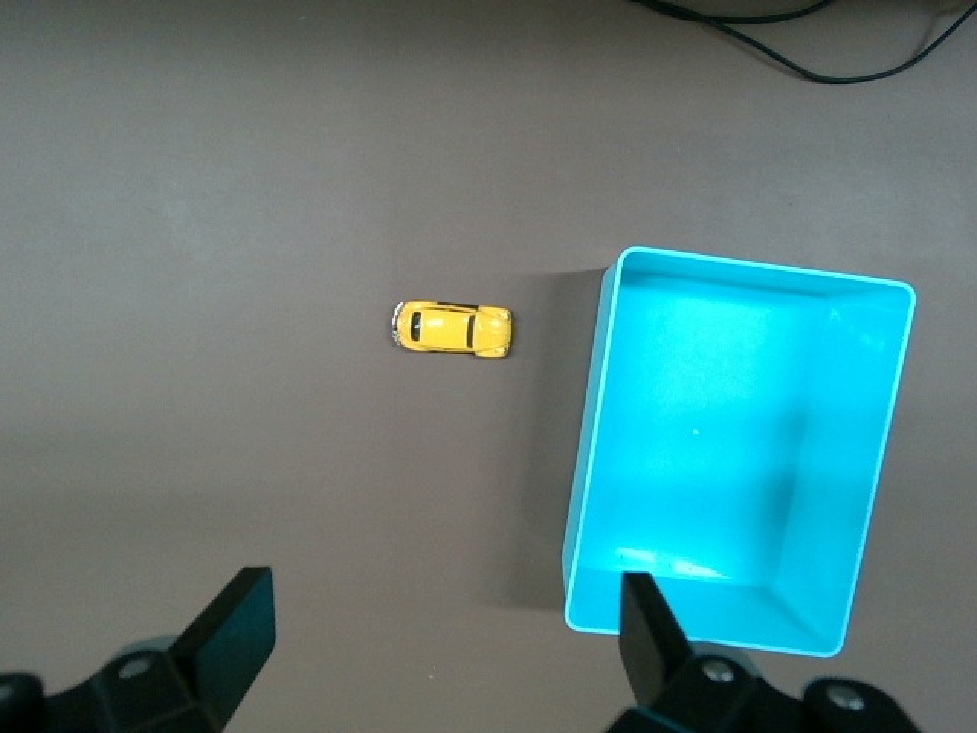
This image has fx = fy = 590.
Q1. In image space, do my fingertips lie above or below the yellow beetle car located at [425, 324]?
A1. In the 2D image, the fingertips are below the yellow beetle car located at [425, 324].

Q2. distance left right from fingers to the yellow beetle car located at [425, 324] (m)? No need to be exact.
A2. The lateral move that lines the hand up with the yellow beetle car located at [425, 324] is 0.05 m to the left.

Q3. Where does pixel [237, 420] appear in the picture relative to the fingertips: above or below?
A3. In the picture, pixel [237, 420] is above the fingertips.

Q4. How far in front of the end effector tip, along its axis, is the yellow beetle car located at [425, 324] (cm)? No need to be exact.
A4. Along the gripper's pointing direction, the yellow beetle car located at [425, 324] lies ahead of the fingertips by 38 cm.

